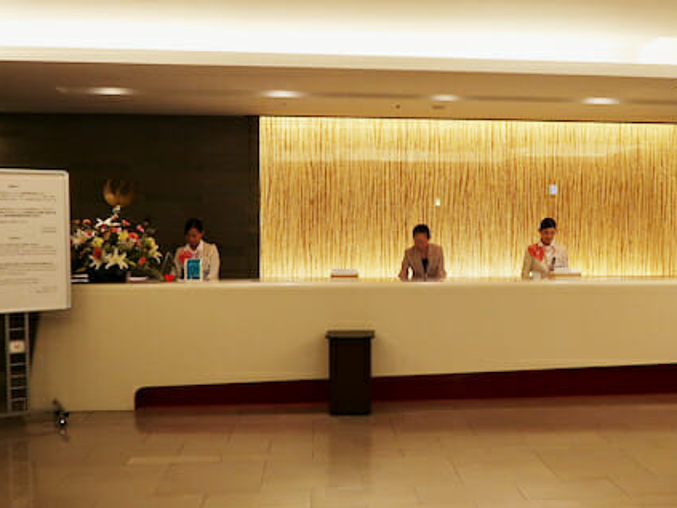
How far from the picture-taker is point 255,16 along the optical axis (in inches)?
266

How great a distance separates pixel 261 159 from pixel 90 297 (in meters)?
3.68

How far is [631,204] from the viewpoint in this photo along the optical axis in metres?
10.3

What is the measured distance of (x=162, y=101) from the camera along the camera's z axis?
28.7 feet

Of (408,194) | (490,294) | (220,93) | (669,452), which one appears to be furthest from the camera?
(408,194)

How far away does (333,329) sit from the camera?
6.90 metres

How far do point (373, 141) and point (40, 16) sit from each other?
14.5ft

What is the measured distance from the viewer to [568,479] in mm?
4867

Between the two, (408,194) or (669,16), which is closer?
(669,16)

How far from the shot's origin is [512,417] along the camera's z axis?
6487 mm

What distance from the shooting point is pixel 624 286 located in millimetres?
6981

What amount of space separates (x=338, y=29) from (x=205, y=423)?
366cm

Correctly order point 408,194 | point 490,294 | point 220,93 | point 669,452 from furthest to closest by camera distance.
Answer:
1. point 408,194
2. point 220,93
3. point 490,294
4. point 669,452

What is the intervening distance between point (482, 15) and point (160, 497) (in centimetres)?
447

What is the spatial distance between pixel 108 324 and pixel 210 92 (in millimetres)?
2617

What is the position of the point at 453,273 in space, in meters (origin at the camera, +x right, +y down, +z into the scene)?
(1.52, 0.25, 10.18)

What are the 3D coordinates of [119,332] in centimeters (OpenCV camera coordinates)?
(-186, 67, 688)

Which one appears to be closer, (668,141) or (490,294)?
(490,294)

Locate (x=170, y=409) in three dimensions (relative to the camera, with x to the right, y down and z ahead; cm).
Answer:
(-145, 136, 698)

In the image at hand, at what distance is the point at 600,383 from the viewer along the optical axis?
7.21 meters

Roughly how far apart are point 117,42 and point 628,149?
261 inches

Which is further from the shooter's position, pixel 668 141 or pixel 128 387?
pixel 668 141

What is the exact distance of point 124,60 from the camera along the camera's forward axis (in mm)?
6641
